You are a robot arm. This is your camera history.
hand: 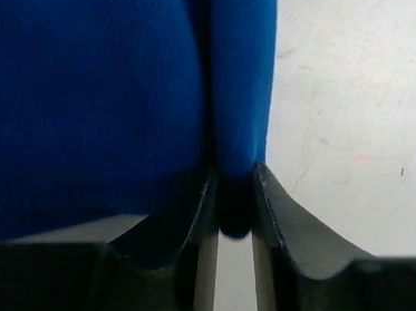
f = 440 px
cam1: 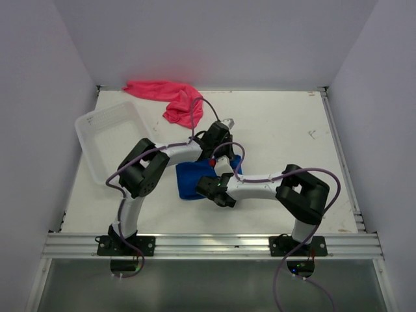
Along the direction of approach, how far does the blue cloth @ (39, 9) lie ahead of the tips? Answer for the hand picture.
2.7 cm more.

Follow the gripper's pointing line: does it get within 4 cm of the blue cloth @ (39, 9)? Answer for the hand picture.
No.

